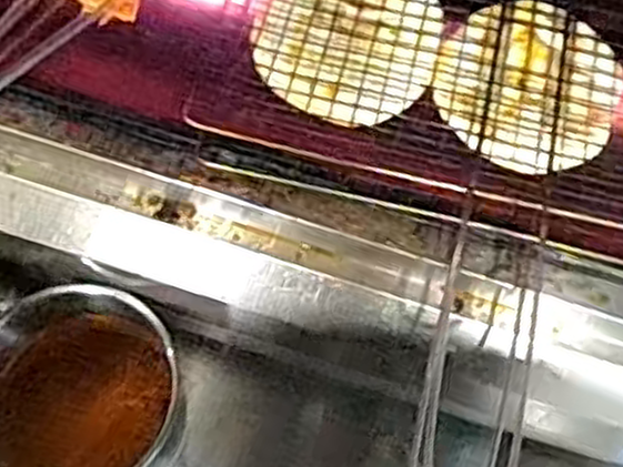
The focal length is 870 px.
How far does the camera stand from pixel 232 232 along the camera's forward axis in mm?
588

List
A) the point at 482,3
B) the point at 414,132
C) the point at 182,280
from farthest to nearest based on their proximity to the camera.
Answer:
the point at 182,280, the point at 482,3, the point at 414,132

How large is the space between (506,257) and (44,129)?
1.010ft

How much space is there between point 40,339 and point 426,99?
366mm

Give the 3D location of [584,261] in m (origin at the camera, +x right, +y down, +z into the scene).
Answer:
(0.171, 0.017, 0.541)

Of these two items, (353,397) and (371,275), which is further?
(353,397)

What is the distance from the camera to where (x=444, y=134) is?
0.529m

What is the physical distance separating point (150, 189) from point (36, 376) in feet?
0.662

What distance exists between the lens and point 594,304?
55.4 centimetres

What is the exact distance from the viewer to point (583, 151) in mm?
521

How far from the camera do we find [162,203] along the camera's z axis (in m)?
0.590

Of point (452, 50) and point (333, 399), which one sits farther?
point (333, 399)

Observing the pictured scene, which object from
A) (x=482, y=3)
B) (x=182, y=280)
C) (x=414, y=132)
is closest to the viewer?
(x=414, y=132)

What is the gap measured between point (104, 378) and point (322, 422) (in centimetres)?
17.7

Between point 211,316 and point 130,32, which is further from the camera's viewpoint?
point 211,316

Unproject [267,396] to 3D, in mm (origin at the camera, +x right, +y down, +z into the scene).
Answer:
(-36, 134, 713)

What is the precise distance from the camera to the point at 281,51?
1.783ft

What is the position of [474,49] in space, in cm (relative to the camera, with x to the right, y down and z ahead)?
(10.4, -11.7, 55.1)

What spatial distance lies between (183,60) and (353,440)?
32.8 centimetres

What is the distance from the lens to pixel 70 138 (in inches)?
22.34

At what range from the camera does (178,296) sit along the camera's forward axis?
693 millimetres

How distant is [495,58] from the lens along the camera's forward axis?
0.548 meters

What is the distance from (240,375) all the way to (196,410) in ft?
0.151
